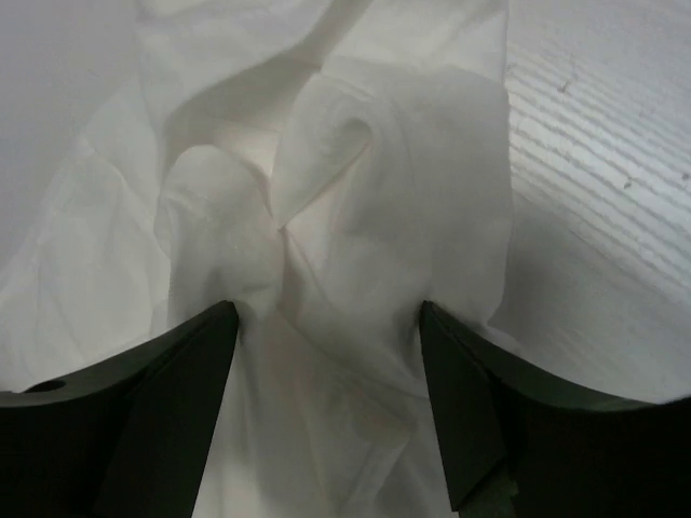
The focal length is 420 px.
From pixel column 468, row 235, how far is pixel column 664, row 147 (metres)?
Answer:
about 0.058 meters
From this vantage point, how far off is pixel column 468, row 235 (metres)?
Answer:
about 0.137 meters
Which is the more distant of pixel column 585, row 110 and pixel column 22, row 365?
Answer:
pixel column 22, row 365
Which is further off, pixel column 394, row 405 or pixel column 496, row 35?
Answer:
pixel column 394, row 405
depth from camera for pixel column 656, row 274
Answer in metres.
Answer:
about 0.120 meters
